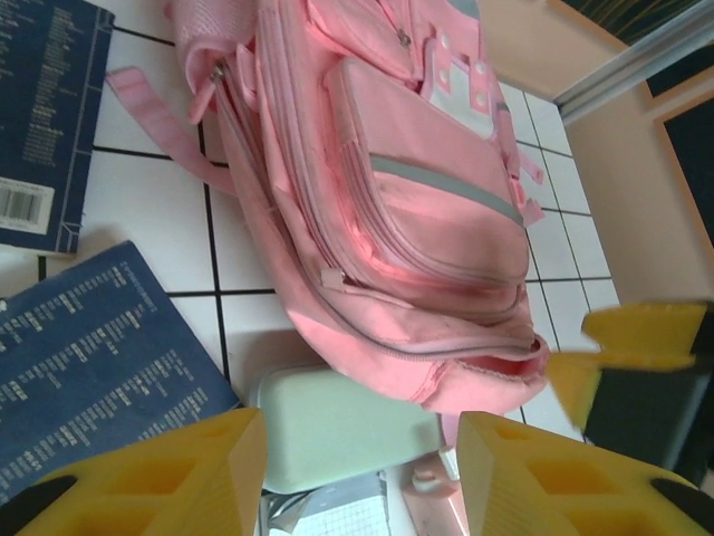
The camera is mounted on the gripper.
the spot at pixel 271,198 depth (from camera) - 0.253 m
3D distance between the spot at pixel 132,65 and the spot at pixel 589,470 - 0.364 m
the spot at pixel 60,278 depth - 0.234 m
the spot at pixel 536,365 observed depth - 0.293 m
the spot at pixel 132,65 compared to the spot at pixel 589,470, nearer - the spot at pixel 589,470
